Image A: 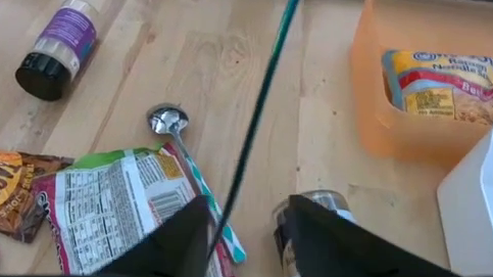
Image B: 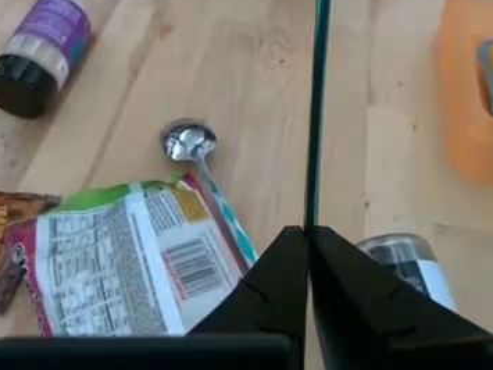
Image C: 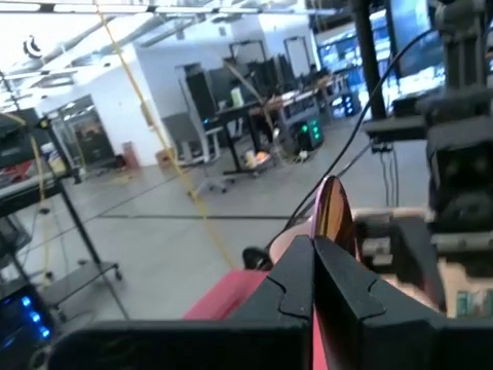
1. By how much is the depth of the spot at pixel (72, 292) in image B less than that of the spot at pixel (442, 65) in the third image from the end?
0.125 m
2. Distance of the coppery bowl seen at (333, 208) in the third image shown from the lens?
0.125 m
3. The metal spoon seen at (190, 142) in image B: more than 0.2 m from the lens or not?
yep
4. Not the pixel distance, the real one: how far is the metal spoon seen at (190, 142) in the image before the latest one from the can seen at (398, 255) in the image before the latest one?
0.164 m
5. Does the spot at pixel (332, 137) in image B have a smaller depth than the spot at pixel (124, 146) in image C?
yep
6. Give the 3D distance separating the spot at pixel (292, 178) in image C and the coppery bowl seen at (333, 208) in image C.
3.868 m
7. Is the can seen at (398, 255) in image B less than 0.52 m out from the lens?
yep
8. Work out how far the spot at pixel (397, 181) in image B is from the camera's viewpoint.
0.314 m
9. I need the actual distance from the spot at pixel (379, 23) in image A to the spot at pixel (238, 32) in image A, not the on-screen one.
0.166 m
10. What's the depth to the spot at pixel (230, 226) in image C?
3.176 m
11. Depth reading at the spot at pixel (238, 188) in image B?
0.310 m
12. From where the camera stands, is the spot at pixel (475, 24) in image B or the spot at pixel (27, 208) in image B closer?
the spot at pixel (27, 208) in image B
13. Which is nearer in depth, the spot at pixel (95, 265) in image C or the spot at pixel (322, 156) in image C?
the spot at pixel (95, 265) in image C
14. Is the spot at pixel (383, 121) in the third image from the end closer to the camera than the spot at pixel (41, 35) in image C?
yep
